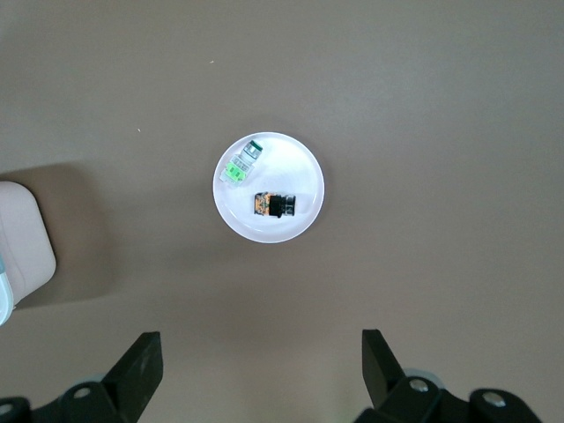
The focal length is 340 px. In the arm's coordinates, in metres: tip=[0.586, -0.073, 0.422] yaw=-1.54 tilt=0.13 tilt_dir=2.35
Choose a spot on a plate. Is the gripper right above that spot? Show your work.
Plate: pixel (304, 171)
Going straight down, the gripper lands at: (298, 198)
Gap right in the image ≈ 0.010 m
Gap up in the image ≈ 0.045 m
Image right, in the arm's axes = (cos(yaw), sin(yaw)) = (cos(-1.54), sin(-1.54)) = (0.031, -1.000)
Image up, in the arm's axes = (-sin(yaw), cos(yaw)) = (1.000, 0.031)
Move = gap right × image right + gap up × image up = 0.010 × (0.031, -1.000) + 0.045 × (1.000, 0.031) = (0.045, -0.009) m
Goal = tip + move = (0.586, -0.073) + (0.045, -0.009) = (0.631, -0.082) m
Distance to move = √(0.045² + (-0.009)²) = 0.046 m
Lined up (within 0.02 m)? 0.046 ≥ 0.02, so no
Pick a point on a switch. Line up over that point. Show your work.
Switch: pixel (275, 204)
Going straight down, the gripper lands at: (298, 198)
Gap right in the image ≈ -0.036 m
Gap up in the image ≈ -0.006 m
Image right, in the arm's axes = (cos(yaw), sin(yaw)) = (cos(-1.54), sin(-1.54)) = (0.031, -1.000)
Image up, in the arm's axes = (-sin(yaw), cos(yaw)) = (1.000, 0.031)
Move = gap right × image right + gap up × image up = -0.036 × (0.031, -1.000) + (-0.006) × (1.000, 0.031) = (-0.007, 0.036) m
Goal = tip + move = (0.586, -0.073) + (-0.007, 0.036) = (0.579, -0.037) m
Distance to move = √((-0.007)² + 0.036²) = 0.037 m
Already lined up (within 0.02 m)? 0.037 ≥ 0.02, so no
